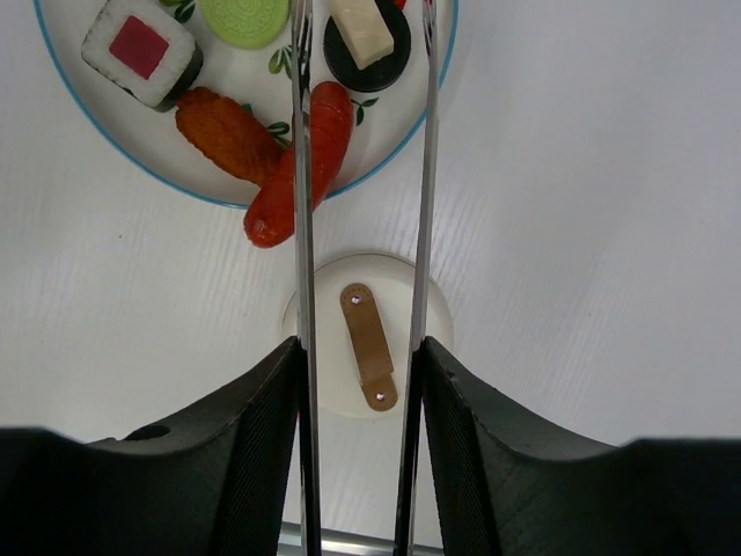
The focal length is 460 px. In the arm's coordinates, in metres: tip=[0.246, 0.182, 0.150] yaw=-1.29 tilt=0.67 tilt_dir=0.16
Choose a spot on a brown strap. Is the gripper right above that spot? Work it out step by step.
Brown strap: pixel (356, 298)
Going straight down, the gripper lands at: (341, 275)
Offset right in the picture: about 0.008 m
Offset up in the picture: about -0.012 m
Picture right, in the arm's axes = (cos(yaw), sin(yaw)) = (cos(-1.29), sin(-1.29)) = (0.277, -0.961)
Picture up, in the arm's axes = (-sin(yaw), cos(yaw)) = (0.961, 0.277)
Move = offset right * picture right + offset up * picture up = 0.008 * (0.277, -0.961) + (-0.012) * (0.961, 0.277) = (-0.009, -0.011) m
New position = tip + move = (0.246, 0.182) + (-0.009, -0.011) = (0.237, 0.171) m
Distance to move = sqrt((-0.009)^2 + (-0.011)^2) = 0.014 m
Lined up (within 0.02 m)? 0.014 < 0.02, so yes
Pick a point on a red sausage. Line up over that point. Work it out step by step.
Red sausage: pixel (269, 219)
Going straight down, the gripper lands at: (341, 275)
Offset right in the picture: about -0.037 m
Offset up in the picture: about 0.035 m
Picture right, in the arm's axes = (cos(yaw), sin(yaw)) = (cos(-1.29), sin(-1.29)) = (0.277, -0.961)
Picture up, in the arm's axes = (-sin(yaw), cos(yaw)) = (0.961, 0.277)
Move = offset right * picture right + offset up * picture up = -0.037 * (0.277, -0.961) + 0.035 * (0.961, 0.277) = (0.023, 0.045) m
New position = tip + move = (0.246, 0.182) + (0.023, 0.045) = (0.269, 0.227) m
Distance to move = sqrt(0.023^2 + 0.045^2) = 0.051 m
Lined up before moving (within 0.02 m)? 0.051 >= 0.02, so no
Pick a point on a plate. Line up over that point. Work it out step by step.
Plate: pixel (250, 75)
Going straight down, the gripper lands at: (341, 275)
Offset right in the picture: about -0.049 m
Offset up in the picture: about 0.109 m
Picture right, in the arm's axes = (cos(yaw), sin(yaw)) = (cos(-1.29), sin(-1.29)) = (0.277, -0.961)
Picture up, in the arm's axes = (-sin(yaw), cos(yaw)) = (0.961, 0.277)
Move = offset right * picture right + offset up * picture up = -0.049 * (0.277, -0.961) + 0.109 * (0.961, 0.277) = (0.091, 0.077) m
New position = tip + move = (0.246, 0.182) + (0.091, 0.077) = (0.337, 0.259) m
Distance to move = sqrt(0.091^2 + 0.077^2) = 0.119 m
Lined up before moving (within 0.02 m)? 0.119 >= 0.02, so no
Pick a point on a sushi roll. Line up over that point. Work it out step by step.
Sushi roll: pixel (137, 46)
Going straight down, the gripper lands at: (341, 275)
Offset right in the picture: about -0.097 m
Offset up in the picture: about 0.114 m
Picture right, in the arm's axes = (cos(yaw), sin(yaw)) = (cos(-1.29), sin(-1.29)) = (0.277, -0.961)
Picture up, in the arm's axes = (-sin(yaw), cos(yaw)) = (0.961, 0.277)
Move = offset right * picture right + offset up * picture up = -0.097 * (0.277, -0.961) + 0.114 * (0.961, 0.277) = (0.083, 0.125) m
New position = tip + move = (0.246, 0.182) + (0.083, 0.125) = (0.329, 0.307) m
Distance to move = sqrt(0.083^2 + 0.125^2) = 0.150 m
Lined up before moving (within 0.02 m)? 0.150 >= 0.02, so no
